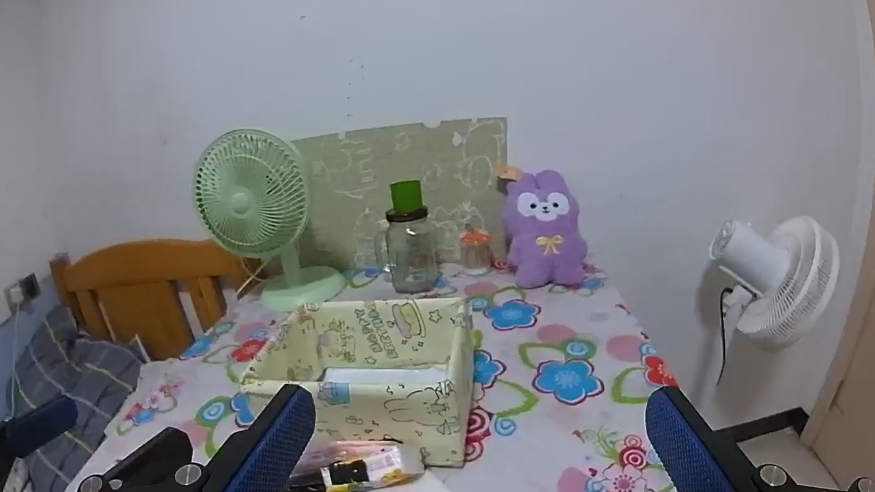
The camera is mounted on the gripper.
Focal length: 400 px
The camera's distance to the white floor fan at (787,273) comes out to 59.5cm.
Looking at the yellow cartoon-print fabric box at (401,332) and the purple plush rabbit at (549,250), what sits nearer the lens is the yellow cartoon-print fabric box.
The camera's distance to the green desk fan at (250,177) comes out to 51.9cm.
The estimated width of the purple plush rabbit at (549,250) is 11.5cm.
